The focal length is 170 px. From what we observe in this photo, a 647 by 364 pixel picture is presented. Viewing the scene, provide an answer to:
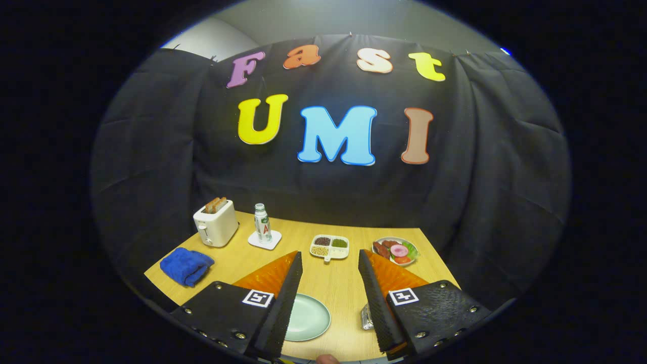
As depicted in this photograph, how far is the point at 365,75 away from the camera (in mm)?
596

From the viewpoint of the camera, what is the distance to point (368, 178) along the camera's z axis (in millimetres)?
733

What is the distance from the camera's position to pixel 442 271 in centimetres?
43.7

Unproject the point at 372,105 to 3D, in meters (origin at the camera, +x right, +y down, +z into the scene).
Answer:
(0.199, -0.428, 0.636)

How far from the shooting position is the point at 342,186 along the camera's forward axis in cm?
76.5

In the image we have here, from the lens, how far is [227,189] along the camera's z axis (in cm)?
90.6

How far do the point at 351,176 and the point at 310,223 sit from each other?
355mm

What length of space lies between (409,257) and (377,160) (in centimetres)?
48.5

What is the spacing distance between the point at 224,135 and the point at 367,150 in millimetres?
832

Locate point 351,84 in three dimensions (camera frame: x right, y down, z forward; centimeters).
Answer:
(11.1, -55.7, 62.4)

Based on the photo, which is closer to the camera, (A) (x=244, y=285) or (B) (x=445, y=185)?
(A) (x=244, y=285)

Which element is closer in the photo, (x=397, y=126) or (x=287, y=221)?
(x=397, y=126)

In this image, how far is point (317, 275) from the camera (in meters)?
0.48

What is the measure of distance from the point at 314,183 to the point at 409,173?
45.1cm

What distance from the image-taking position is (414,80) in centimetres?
55.2

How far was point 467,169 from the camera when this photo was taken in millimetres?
612

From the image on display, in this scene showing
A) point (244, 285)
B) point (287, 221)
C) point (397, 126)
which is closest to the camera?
point (244, 285)

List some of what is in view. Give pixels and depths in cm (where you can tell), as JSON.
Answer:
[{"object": "black cloth wall", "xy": [152, 151]}, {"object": "light wooden table", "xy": [343, 288], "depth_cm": 42.8}]
